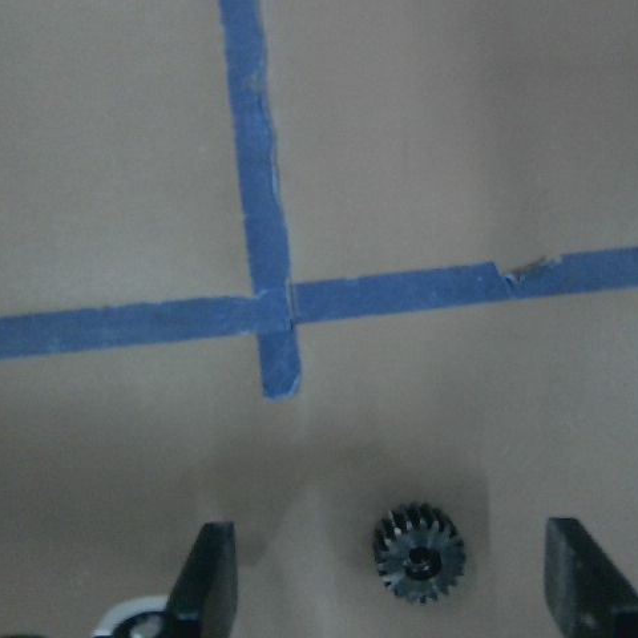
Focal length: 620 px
Estimate the distance between the fingertips and the gear at (418, 545). Use a full sentence.
Answer: The distance from the fingertips to the gear at (418, 545) is 1.2 centimetres.
